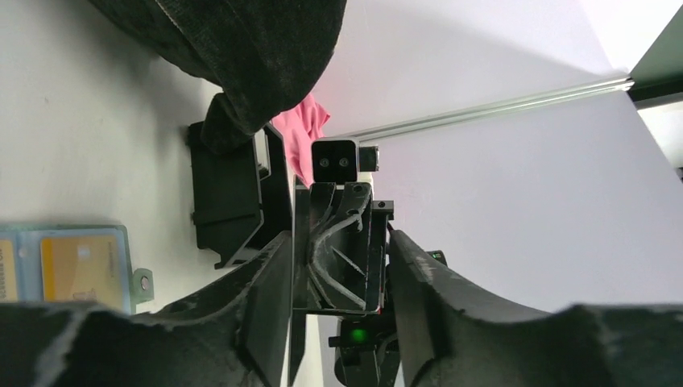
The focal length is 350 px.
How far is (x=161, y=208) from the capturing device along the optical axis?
324mm

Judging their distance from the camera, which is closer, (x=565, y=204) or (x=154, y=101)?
(x=154, y=101)

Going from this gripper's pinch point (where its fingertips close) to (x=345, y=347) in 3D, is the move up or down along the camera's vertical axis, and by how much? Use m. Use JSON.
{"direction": "down", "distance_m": 0.126}

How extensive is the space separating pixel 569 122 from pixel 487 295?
1030 mm

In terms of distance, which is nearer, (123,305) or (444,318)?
(444,318)

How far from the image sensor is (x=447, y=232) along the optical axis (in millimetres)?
877

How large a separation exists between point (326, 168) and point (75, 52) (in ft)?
0.70

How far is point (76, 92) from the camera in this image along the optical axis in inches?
9.93

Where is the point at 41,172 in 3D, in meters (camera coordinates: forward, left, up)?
(0.215, 0.191, 0.014)

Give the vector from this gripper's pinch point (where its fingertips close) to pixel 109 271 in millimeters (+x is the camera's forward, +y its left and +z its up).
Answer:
(91, 163, -35)

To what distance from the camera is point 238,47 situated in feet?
0.82

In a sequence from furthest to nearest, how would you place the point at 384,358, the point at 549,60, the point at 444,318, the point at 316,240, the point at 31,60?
the point at 549,60 → the point at 384,358 → the point at 31,60 → the point at 316,240 → the point at 444,318

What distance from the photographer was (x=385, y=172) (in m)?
0.97

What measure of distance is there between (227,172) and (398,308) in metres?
0.30

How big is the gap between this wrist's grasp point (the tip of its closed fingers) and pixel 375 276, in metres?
0.11

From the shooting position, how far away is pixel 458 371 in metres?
0.06

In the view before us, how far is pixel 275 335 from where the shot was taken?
4.06 inches

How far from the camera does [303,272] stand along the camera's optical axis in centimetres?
19.9

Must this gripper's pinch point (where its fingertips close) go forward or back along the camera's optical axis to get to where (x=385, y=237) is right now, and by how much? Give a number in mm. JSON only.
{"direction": "forward", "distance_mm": 126}

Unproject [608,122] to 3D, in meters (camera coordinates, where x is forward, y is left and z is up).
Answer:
(0.897, -0.682, 0.189)

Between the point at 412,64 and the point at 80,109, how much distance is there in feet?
2.37

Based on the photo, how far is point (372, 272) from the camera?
25.1 centimetres

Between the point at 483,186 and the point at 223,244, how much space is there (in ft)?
2.39

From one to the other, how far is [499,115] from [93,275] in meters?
0.99

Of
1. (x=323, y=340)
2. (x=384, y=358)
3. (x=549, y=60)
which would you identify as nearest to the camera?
(x=384, y=358)

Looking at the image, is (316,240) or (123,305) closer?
(316,240)

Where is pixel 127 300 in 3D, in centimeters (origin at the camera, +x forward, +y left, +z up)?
(25.1, 15.9, -7.7)
